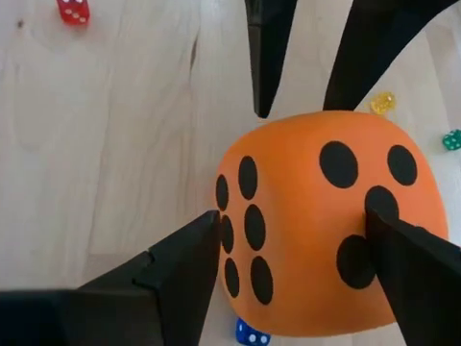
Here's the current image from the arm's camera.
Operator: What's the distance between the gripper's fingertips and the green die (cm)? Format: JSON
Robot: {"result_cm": 21.7}
